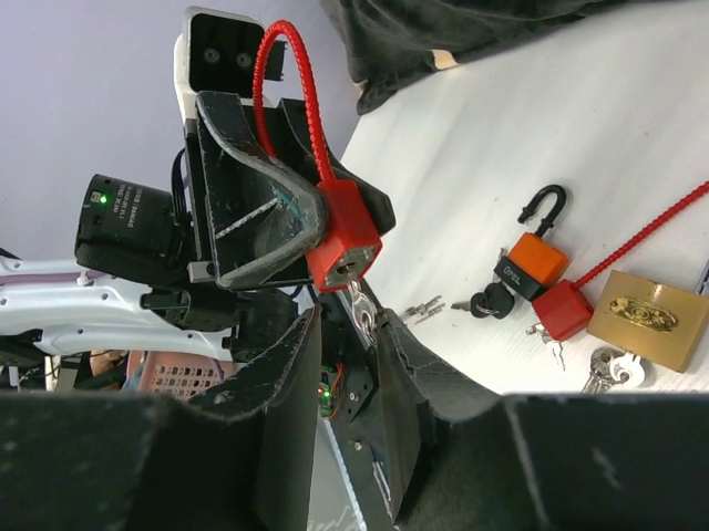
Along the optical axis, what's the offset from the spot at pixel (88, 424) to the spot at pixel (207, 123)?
17.1 centimeters behind.
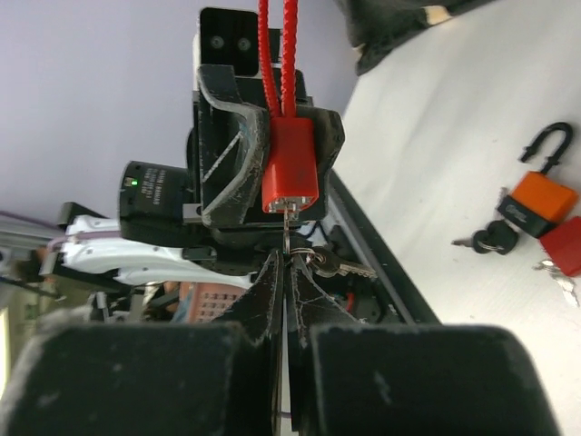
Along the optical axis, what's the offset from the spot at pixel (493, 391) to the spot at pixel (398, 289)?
41.2 centimeters behind.
